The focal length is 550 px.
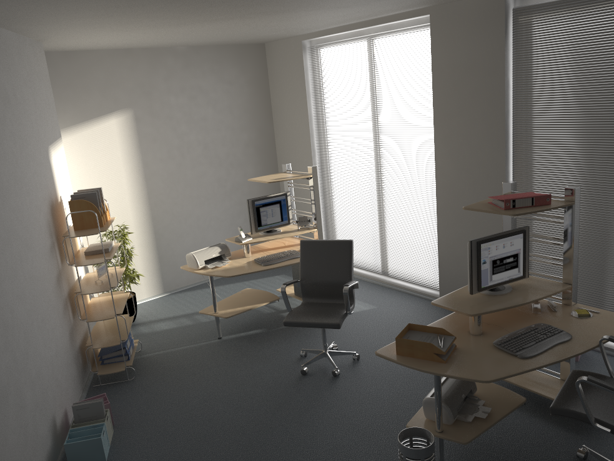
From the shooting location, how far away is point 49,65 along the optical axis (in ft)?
19.2

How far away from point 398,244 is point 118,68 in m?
3.77

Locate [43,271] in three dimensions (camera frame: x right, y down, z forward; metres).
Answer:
(-1.98, 0.31, 4.15)

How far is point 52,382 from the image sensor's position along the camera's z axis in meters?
4.01

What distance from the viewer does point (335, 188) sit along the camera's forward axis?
724cm

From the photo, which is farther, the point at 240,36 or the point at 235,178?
the point at 235,178

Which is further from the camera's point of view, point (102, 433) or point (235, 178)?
point (235, 178)

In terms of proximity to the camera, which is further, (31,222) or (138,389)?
(138,389)

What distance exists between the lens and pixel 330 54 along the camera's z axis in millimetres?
6747

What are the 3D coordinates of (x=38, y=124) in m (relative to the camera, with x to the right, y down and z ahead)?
(-2.22, -0.87, 4.56)

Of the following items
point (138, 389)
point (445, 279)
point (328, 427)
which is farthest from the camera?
point (445, 279)

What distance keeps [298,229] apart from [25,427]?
331 cm

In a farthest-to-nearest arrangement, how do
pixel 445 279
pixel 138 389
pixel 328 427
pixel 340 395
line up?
pixel 445 279
pixel 138 389
pixel 340 395
pixel 328 427

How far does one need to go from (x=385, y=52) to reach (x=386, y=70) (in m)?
0.24

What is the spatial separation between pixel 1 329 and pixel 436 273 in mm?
4253

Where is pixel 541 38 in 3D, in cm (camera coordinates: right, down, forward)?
(192, -157, 455)

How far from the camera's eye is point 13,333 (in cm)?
340

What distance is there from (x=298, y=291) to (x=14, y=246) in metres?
3.16

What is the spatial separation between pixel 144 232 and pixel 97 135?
127 centimetres

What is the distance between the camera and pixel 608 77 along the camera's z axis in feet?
13.8

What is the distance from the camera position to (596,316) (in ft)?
12.0

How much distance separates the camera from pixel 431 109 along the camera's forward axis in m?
5.73

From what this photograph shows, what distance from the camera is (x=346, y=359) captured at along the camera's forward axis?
4.95m
